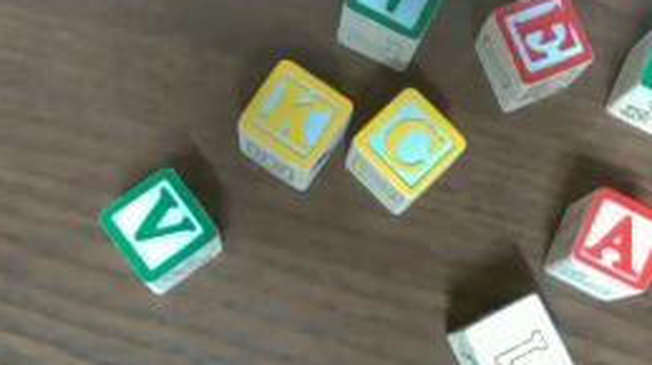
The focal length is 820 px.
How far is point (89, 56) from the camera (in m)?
0.31
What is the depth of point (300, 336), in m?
0.30
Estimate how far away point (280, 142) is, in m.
0.28
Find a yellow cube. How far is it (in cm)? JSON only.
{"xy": [406, 147], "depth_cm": 28.3}
